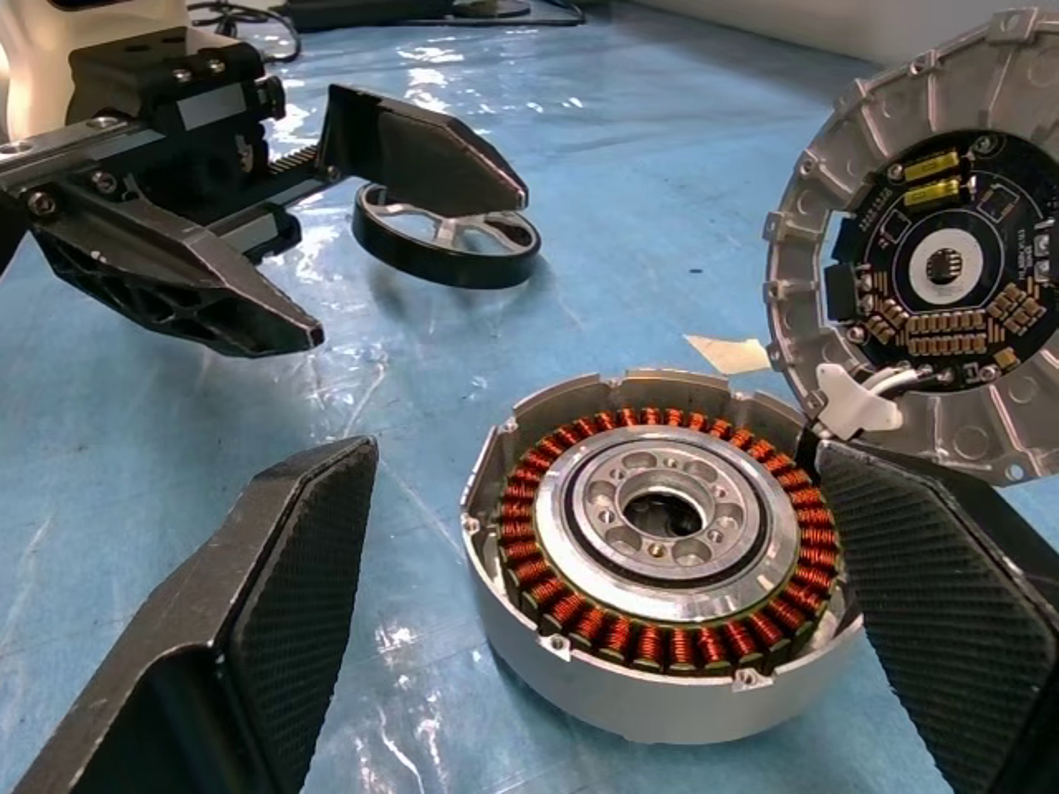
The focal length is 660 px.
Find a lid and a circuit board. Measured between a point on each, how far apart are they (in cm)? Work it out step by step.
Lid: at (914, 346), depth ≈ 13.1 cm
Circuit board: at (939, 277), depth ≈ 12.6 cm
Gap across the image ≈ 1.3 cm
Depth gap = 13.1 − 12.6 = 0.5 cm
Distance = √(gap across the image² + depth gap²) = √(1.3² + 0.5²) = 1.4 cm
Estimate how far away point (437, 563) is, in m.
0.17
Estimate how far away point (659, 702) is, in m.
0.12
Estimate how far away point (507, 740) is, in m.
0.14
